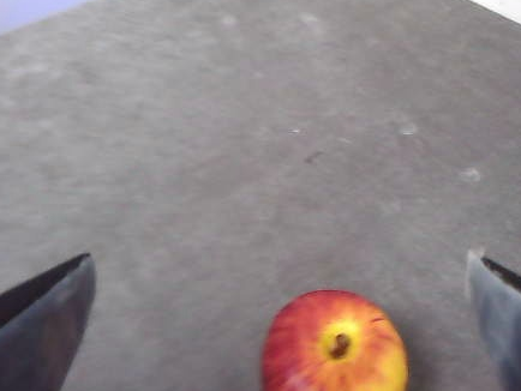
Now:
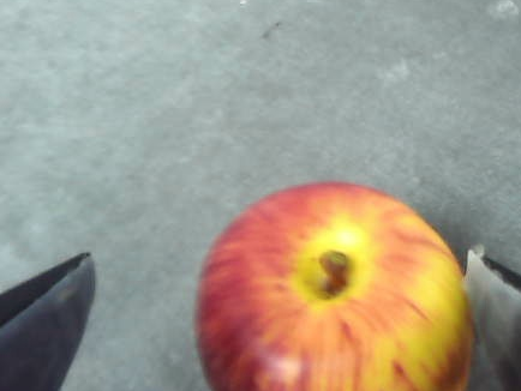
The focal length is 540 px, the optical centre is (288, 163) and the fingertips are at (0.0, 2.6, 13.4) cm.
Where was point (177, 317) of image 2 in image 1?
[231, 348]
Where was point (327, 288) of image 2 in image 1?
[336, 353]
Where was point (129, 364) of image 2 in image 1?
[199, 373]
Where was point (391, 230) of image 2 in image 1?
[374, 329]
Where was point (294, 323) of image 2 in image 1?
[318, 369]
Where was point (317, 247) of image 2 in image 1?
[335, 329]
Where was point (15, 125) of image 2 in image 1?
[131, 194]
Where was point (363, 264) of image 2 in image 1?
[356, 344]
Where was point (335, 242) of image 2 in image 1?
[344, 329]
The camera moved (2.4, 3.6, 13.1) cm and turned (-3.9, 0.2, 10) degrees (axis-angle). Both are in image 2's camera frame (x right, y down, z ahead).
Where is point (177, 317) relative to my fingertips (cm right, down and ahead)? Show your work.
Same point in image 1: (231, 348)
Lens distortion: small
Corrected for the turn = (231, 348) rotated by (3.9, -0.2, -10) degrees = (259, 315)
Shift in x = 259 - 177 = 82 px
Pixels from centre = 259 - 288 = -29 px
Depth = (focal length × move right - pixels from centre × move ahead) / shift = (540 × 2.4 - (-29) × 13.1) / 82 = (1296 - (-379.9)) / 82 = 1675.9 / 82 = 20.4 cm
Right of the camera = (x - centre x) × depth / focal length = (177 - 288) × 20.4 / 540 = -4.2 cm
Down from the camera = (y - centre y) × depth / focal length = (317 - 163) × 20.4 / 540 = 5.8 cm
Offset = (right, down, depth) - fingertips = (-4.2, 5.8, 20.4) - (0.0, 2.6, 13.4) = (-4.2, 3.2, 7.0) cm
Would closing now pinch that exact spot? no
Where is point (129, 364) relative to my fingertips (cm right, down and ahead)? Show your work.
Same point in image 1: (199, 373)
Lens distortion: small
Corrected for the turn = (199, 373) rotated by (3.9, -0.2, -10) degrees = (233, 344)
Shift in x = 233 - 129 = 104 px
Pixels from centre = 233 - 288 = -55 px
Depth = (focal length × move right - pixels from centre × move ahead) / shift = (540 × 2.4 - (-55) × 13.1) / 104 = (1296 - (-720.5)) / 104 = 2016.5 / 104 = 19.4 cm
Right of the camera = (x - centre x) × depth / focal length = (129 - 288) × 19.4 / 540 = -5.7 cm
Down from the camera = (y - centre y) × depth / focal length = (364 - 163) × 19.4 / 540 = 7.2 cm
Offset = (right, down, depth) - fingertips = (-5.7, 7.2, 19.4) - (0.0, 2.6, 13.4) = (-5.7, 4.6, 6.0) cm
Would closing now pinch that exact spot? no
